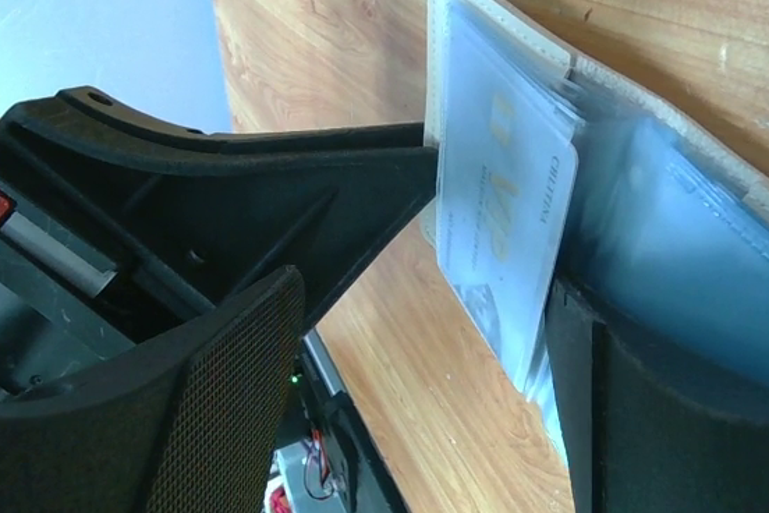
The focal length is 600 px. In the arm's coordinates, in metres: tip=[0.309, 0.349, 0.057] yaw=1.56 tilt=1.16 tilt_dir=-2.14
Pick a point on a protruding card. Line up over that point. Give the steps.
Protruding card: at (503, 200)
Going straight down, the gripper lands at: (489, 266)
Offset right in the image ≈ 0.009 m
Offset up in the image ≈ 0.022 m
Image right, in the arm's axes = (cos(yaw), sin(yaw)) = (cos(1.56), sin(1.56)) = (0.011, 1.000)
Image up, in the arm's axes = (-sin(yaw), cos(yaw)) = (-1.000, 0.011)
Move = offset right * image right + offset up * image up = 0.009 * (0.011, 1.000) + 0.022 * (-1.000, 0.011) = (-0.022, 0.009) m
New position = tip + move = (0.309, 0.349) + (-0.022, 0.009) = (0.287, 0.358) m
Distance to move = sqrt((-0.022)^2 + 0.009^2) = 0.024 m
Lined up already (within 0.02 m)? 0.024 >= 0.02, so no
